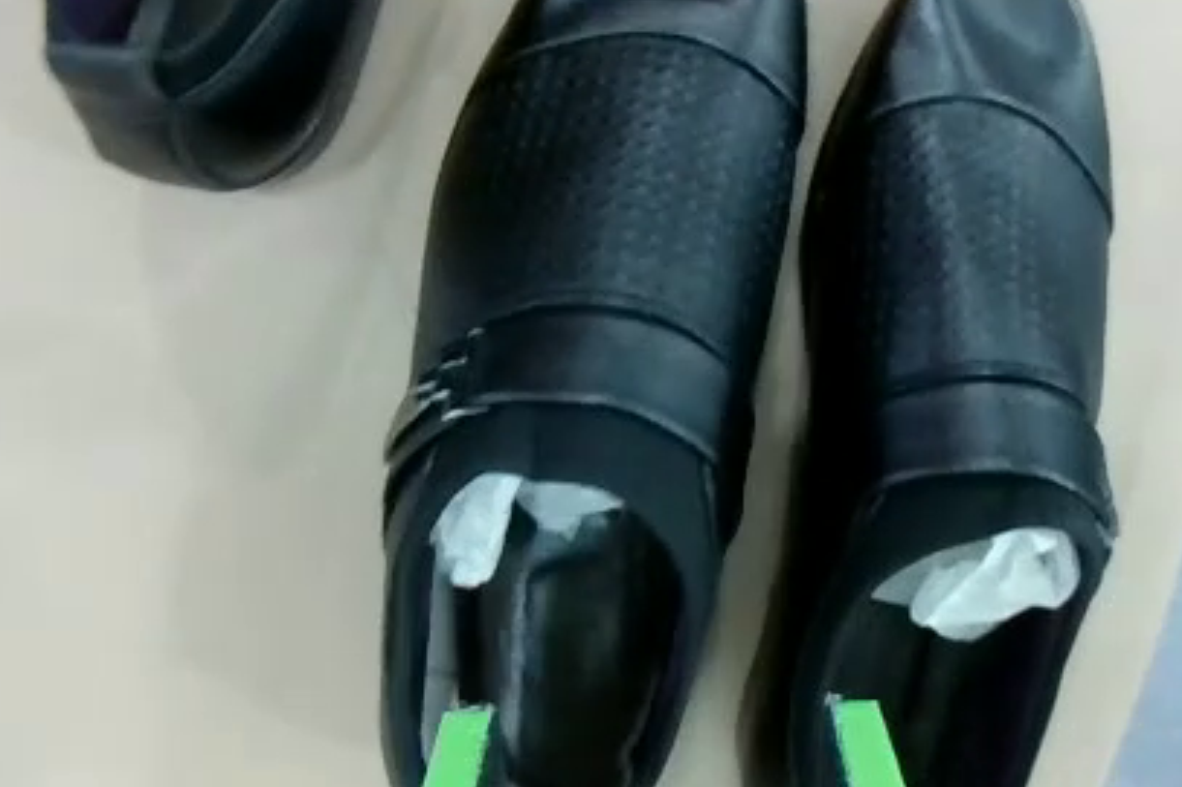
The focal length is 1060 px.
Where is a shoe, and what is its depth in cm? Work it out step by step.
Pixel: (614, 184)
Edges: (416, 348), (751, 403)
Span in the image = √((751 - 416)² + (403 - 348)²) = 339 px
Actual span ≈ 7.9 cm
Depth = focal length × actual span / span in the image = 1060 × 7.9 / 339 = 24.7 cm
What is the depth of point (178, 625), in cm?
30.2
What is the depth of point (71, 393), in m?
0.286
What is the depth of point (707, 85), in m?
0.240
